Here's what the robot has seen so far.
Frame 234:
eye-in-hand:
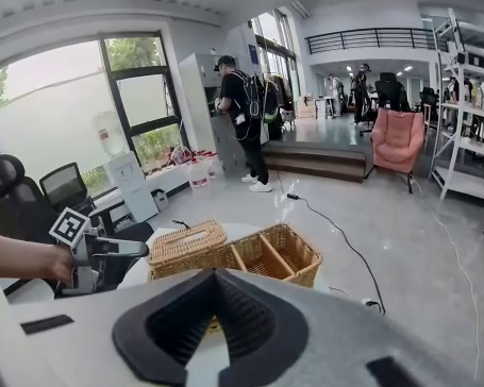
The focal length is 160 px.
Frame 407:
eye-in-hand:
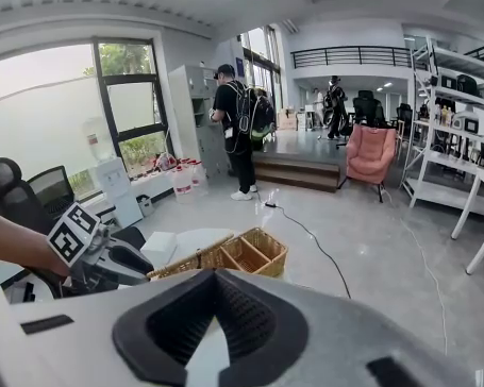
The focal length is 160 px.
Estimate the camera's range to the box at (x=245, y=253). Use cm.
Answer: Around 44 cm.
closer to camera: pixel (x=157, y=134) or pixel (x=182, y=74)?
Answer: Pixel (x=182, y=74).
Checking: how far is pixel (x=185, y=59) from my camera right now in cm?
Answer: Around 208 cm.
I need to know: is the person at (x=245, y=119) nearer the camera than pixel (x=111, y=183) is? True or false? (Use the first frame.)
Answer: True.
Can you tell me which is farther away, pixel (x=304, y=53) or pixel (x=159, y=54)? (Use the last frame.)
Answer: Pixel (x=304, y=53).
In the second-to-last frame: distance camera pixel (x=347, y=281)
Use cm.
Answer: Around 88 cm.
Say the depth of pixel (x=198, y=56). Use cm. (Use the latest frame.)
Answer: Around 226 cm.
